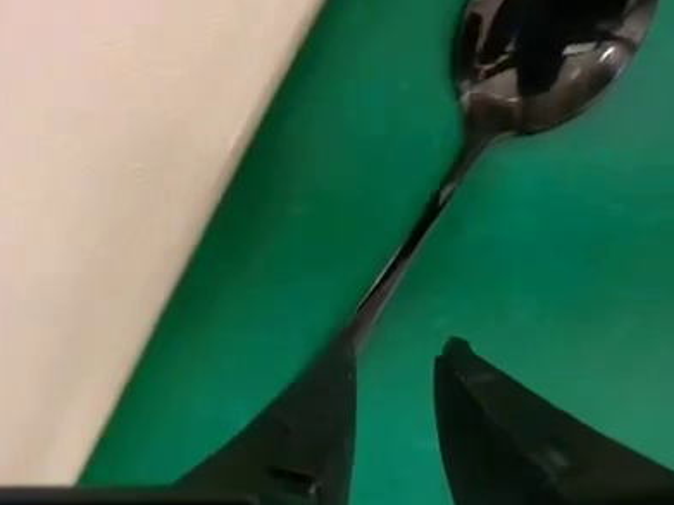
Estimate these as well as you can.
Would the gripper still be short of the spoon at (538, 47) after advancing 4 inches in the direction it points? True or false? false
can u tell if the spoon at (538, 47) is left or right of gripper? The answer is right.
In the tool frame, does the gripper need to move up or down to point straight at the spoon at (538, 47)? Move up.
